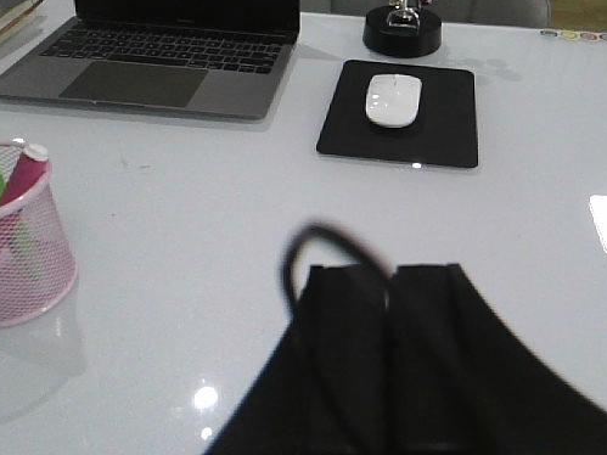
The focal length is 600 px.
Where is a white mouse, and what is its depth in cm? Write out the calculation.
Position in the image: (394, 93)
Opposite edges: (366, 96), (417, 104)
Size in pixels = √((417 - 366)² + (104 - 96)²) = 52 px
True size ≈ 5.7 cm
Distance from the camera = focal length · true size / size in pixels = 600 · 5.7 / 52 = 65.8 cm
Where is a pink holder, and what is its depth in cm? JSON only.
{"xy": [32, 260], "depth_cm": 40.3}
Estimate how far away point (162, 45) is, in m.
0.75
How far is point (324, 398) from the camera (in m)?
0.08
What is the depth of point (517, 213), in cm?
53.6
